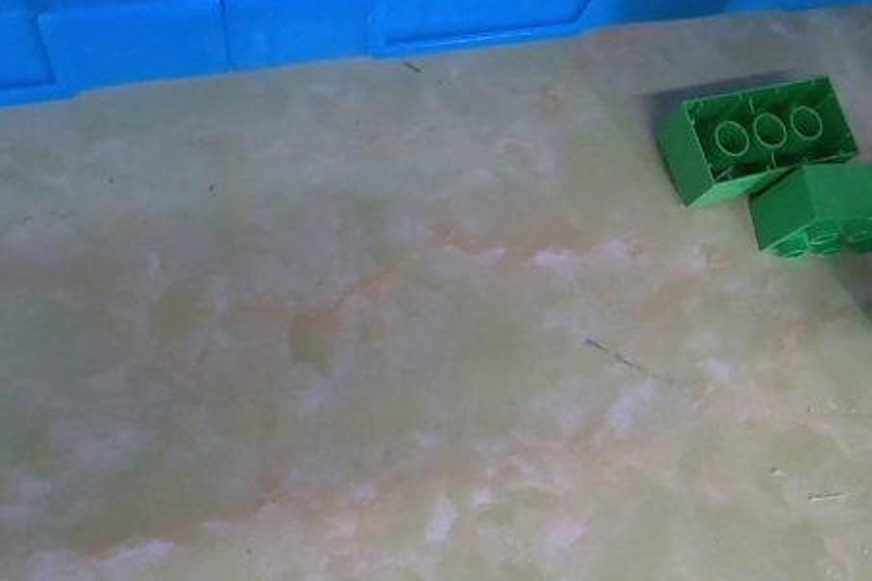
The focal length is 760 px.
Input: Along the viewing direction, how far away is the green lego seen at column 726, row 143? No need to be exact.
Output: 26 centimetres
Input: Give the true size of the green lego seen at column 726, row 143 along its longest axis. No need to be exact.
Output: 7 centimetres
